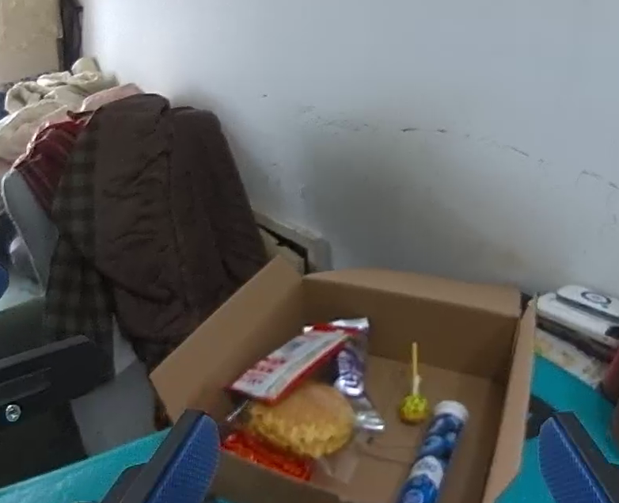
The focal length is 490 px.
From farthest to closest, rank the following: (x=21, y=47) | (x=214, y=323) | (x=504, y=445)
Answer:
(x=21, y=47), (x=214, y=323), (x=504, y=445)

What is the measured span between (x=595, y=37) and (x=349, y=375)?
467 mm

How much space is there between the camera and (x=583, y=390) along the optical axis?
44.4 centimetres

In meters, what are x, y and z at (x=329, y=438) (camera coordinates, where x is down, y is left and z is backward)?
(0.147, -0.013, -0.367)

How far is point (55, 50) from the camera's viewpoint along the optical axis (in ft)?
7.966

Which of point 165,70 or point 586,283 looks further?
point 165,70

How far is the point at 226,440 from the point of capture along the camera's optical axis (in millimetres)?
388

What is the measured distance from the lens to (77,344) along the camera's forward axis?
134mm

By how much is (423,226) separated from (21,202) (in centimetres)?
69.0

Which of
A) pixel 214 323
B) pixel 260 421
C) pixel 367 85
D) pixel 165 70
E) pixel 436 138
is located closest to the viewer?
pixel 260 421

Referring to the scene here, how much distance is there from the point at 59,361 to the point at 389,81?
28.27 inches

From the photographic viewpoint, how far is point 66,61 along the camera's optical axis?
2529 millimetres

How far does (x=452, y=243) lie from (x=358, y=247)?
241mm

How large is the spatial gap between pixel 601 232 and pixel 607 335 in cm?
13.4

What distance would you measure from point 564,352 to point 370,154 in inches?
18.74

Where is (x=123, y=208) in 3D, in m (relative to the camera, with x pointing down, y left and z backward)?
(-0.076, 0.326, -0.810)

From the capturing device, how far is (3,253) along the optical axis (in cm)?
151.8

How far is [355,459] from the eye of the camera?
14.65 inches

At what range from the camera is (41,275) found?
0.784 metres

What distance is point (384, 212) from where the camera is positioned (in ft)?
2.794

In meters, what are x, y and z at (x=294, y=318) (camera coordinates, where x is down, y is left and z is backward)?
(0.071, 0.017, -0.514)

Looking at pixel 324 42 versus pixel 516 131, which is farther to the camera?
pixel 324 42

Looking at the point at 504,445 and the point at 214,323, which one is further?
the point at 214,323
